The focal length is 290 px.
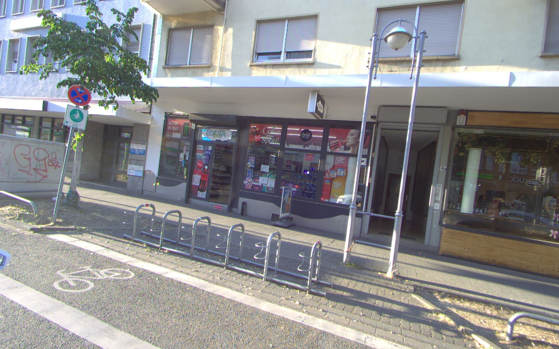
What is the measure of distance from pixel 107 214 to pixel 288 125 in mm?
5650

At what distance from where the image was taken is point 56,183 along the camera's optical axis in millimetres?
8822

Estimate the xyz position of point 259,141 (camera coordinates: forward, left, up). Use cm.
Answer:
(967, 70, 133)

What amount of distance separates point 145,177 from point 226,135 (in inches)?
160

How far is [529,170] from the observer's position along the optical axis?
47.8 feet

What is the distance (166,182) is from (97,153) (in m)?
5.24

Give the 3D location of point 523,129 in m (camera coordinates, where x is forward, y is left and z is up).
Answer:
(6.85, -5.77, 1.22)

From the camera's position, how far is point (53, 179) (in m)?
8.77

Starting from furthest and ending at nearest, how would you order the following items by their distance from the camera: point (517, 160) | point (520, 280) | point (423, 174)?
point (423, 174) > point (517, 160) > point (520, 280)

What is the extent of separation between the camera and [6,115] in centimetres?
1567

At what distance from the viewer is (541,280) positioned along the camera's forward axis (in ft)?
20.5

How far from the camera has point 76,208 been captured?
7.02 metres

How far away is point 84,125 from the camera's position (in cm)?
611

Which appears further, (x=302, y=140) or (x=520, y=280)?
(x=302, y=140)

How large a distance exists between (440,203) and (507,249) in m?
1.73

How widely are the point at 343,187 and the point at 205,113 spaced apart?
5.64m

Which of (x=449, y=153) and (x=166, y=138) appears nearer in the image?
(x=449, y=153)

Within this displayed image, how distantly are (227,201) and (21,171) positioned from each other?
20.6ft

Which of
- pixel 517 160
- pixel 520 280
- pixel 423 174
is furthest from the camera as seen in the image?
pixel 423 174

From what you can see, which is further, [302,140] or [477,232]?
[302,140]

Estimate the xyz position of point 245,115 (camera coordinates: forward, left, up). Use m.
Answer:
(9.89, 1.22, 2.23)

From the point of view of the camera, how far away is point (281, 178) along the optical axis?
9260 millimetres

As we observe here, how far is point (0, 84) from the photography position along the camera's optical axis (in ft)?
52.4
